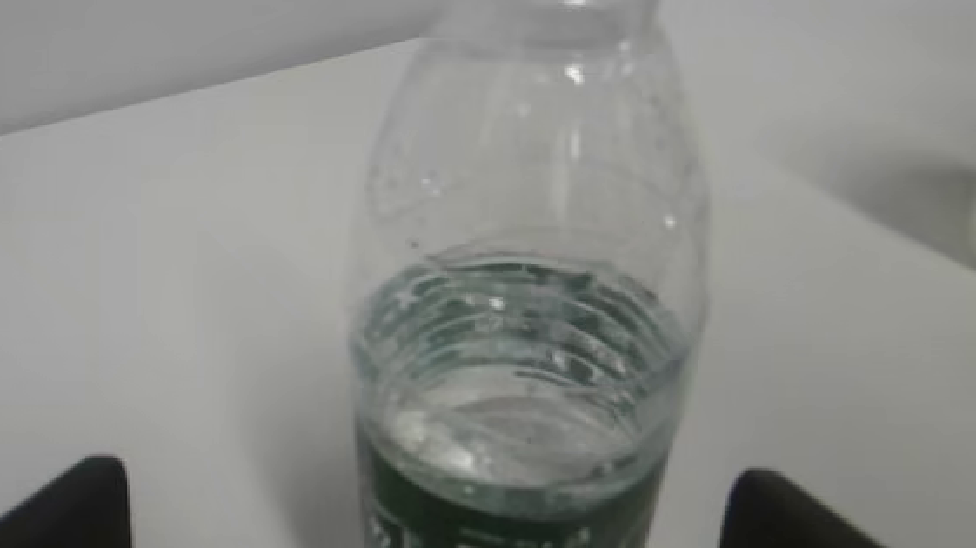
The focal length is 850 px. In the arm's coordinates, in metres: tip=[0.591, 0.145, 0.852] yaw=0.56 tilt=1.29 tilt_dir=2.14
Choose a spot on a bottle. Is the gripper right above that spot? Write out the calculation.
Bottle: at (524, 407)
Going straight down, the gripper lands: below the image
Gap right in the image ≈ 0.014 m
Gap up in the image ≈ 0.019 m
Image right, in the arm's axes = (cos(yaw), sin(yaw)) = (cos(0.56), sin(0.56)) = (0.847, 0.531)
Image up, in the arm's axes = (-sin(yaw), cos(yaw)) = (-0.531, 0.847)
Move = gap right × image right + gap up × image up = 0.014 × (0.847, 0.531) + 0.019 × (-0.531, 0.847) = (0.002, 0.024) m
Target = tip + move = (0.591, 0.145) + (0.002, 0.024) = (0.593, 0.169) m
Length of the move = √(0.002² + 0.024²) = 0.024 m
Lined up (within 0.02 m)? 0.024 ≥ 0.02, so no
